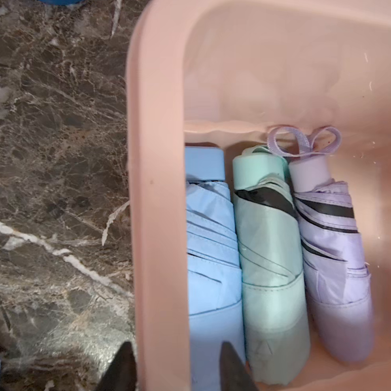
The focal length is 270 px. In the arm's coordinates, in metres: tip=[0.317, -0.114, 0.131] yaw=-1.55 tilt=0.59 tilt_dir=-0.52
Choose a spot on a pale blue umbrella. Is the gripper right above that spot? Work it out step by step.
Pale blue umbrella: at (211, 256)
Spot straight below the gripper: (176, 356)
Gap right in the picture ≈ 0.047 m
Gap up in the picture ≈ 0.021 m
Picture right, in the arm's axes = (cos(yaw), sin(yaw)) = (cos(-1.55), sin(-1.55)) = (0.021, -1.000)
Picture up, in the arm's axes = (-sin(yaw), cos(yaw)) = (1.000, 0.021)
Move = gap right × picture right + gap up × picture up = 0.047 × (0.021, -1.000) + 0.021 × (1.000, 0.021) = (0.022, -0.047) m
Target = tip + move = (0.317, -0.114) + (0.022, -0.047) = (0.339, -0.161) m
Length of the move = √(0.022² + (-0.047)²) = 0.052 m
Lined up (within 0.02 m)? 0.052 ≥ 0.02, so no
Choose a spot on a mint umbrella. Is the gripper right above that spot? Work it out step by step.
Mint umbrella: at (269, 263)
Spot straight below the gripper: (176, 356)
Gap right in the picture ≈ 0.089 m
Gap up in the picture ≈ 0.014 m
Picture right, in the arm's axes = (cos(yaw), sin(yaw)) = (cos(-1.55), sin(-1.55)) = (0.021, -1.000)
Picture up, in the arm's axes = (-sin(yaw), cos(yaw)) = (1.000, 0.021)
Move = gap right × picture right + gap up × picture up = 0.089 × (0.021, -1.000) + 0.014 × (1.000, 0.021) = (0.016, -0.089) m
Target = tip + move = (0.317, -0.114) + (0.016, -0.089) = (0.333, -0.203) m
Length of the move = √(0.016² + (-0.089)²) = 0.090 m
Lined up (within 0.02 m)? 0.090 ≥ 0.02, so no
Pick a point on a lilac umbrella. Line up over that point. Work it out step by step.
Lilac umbrella: at (336, 256)
Spot straight below the gripper: (176, 356)
Gap right in the picture ≈ 0.145 m
Gap up in the picture ≈ 0.017 m
Picture right, in the arm's axes = (cos(yaw), sin(yaw)) = (cos(-1.55), sin(-1.55)) = (0.021, -1.000)
Picture up, in the arm's axes = (-sin(yaw), cos(yaw)) = (1.000, 0.021)
Move = gap right × picture right + gap up × picture up = 0.145 × (0.021, -1.000) + 0.017 × (1.000, 0.021) = (0.020, -0.145) m
Target = tip + move = (0.317, -0.114) + (0.020, -0.145) = (0.337, -0.259) m
Length of the move = √(0.020² + (-0.145)²) = 0.146 m
Lined up before the move (within 0.02 m)? 0.146 ≥ 0.02, so no
